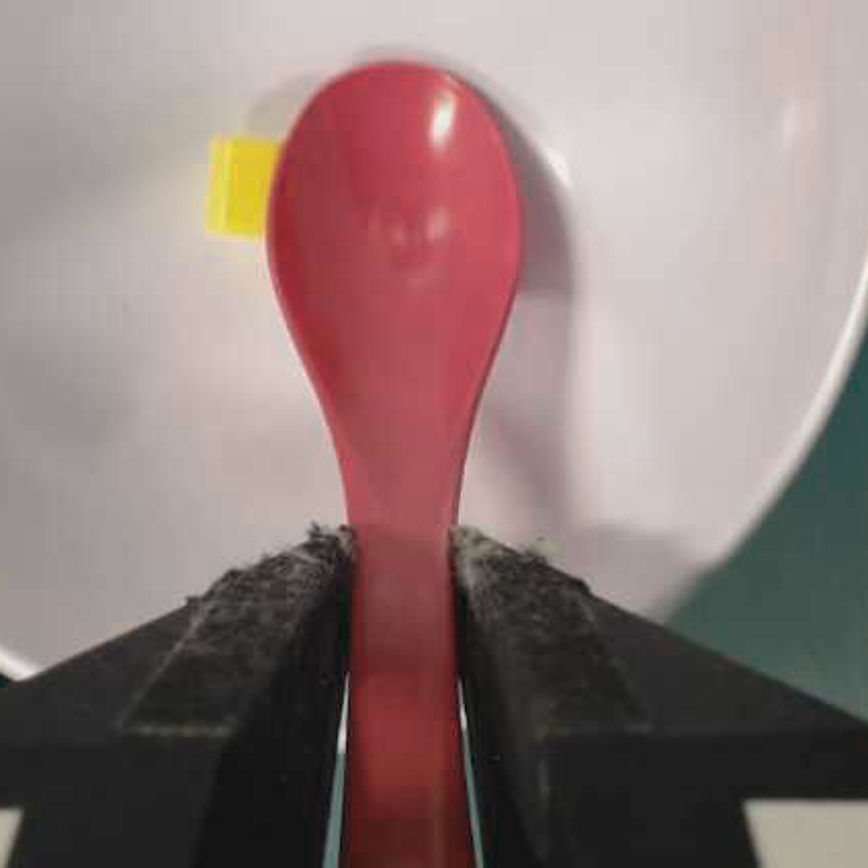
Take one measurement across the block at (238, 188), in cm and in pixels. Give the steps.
Real size ≈ 1.7 cm
Opposite edges: (231, 236), (248, 135)
Size in the image = √((248 - 231)² + (236 - 135)²) = 102 px
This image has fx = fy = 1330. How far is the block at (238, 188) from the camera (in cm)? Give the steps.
Depth = focal length · real size / size in the image = 1330 · 1.7 / 102 = 22.2 cm
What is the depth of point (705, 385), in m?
0.189
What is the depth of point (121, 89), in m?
0.226
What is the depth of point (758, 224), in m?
0.187
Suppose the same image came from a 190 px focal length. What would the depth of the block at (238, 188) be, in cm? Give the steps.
Depth = focal length · real size / size in the image = 190 · 1.7 / 102 = 3.2 cm
